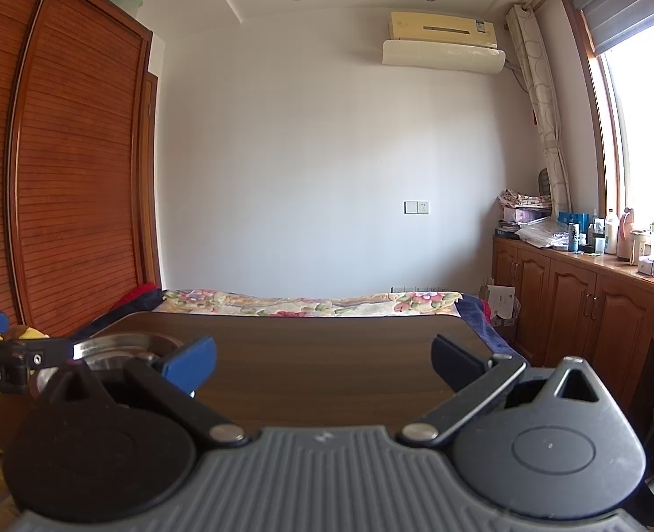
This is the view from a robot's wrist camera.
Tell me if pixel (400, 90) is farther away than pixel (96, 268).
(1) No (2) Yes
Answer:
2
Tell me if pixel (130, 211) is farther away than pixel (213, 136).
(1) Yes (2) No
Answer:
2
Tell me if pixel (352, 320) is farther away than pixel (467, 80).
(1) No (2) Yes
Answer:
1
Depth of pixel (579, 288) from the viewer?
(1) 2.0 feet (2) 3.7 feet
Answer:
2
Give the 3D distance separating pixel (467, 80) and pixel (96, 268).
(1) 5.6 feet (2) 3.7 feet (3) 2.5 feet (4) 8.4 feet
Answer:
4
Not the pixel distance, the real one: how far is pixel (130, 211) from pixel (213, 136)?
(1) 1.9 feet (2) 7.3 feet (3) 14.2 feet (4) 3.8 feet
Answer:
4
